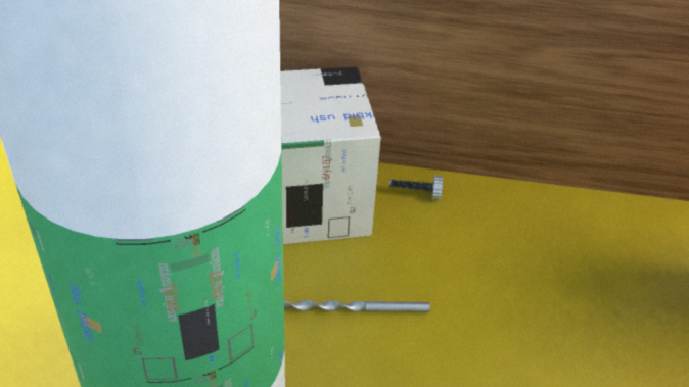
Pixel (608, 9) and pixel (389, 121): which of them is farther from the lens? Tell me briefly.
The more distant is pixel (389, 121).
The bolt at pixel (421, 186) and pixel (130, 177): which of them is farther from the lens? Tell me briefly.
The more distant is the bolt at pixel (421, 186).
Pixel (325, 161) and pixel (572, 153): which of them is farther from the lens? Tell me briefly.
The more distant is pixel (572, 153).
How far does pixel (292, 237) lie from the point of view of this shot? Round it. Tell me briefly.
45 centimeters from the camera.
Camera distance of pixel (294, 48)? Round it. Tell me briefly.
Maybe 46 centimeters.
